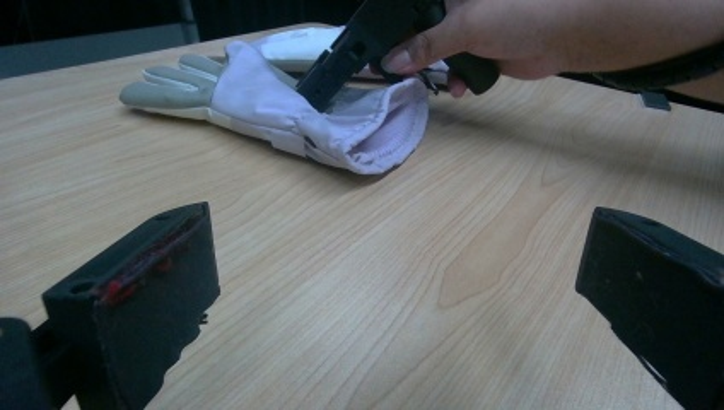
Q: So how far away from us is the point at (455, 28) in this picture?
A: 236 mm
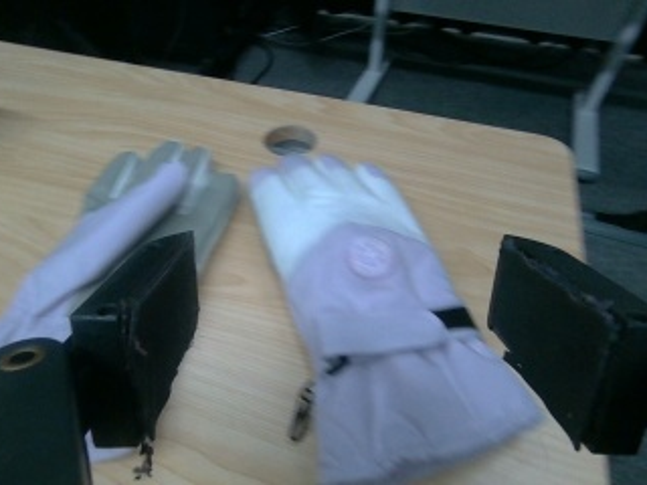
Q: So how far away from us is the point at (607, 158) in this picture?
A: 1399 mm
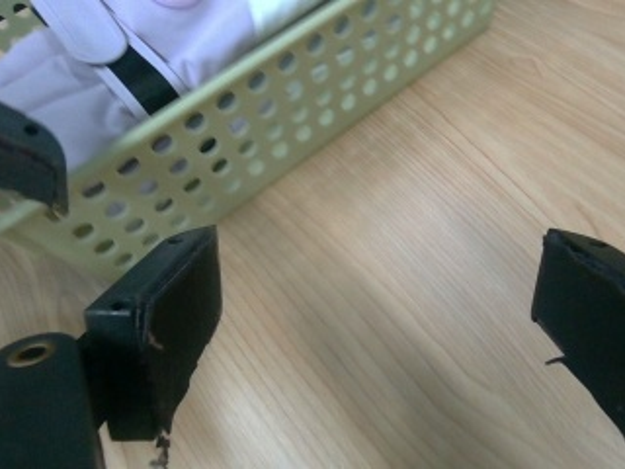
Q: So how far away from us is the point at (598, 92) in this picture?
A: 227 mm
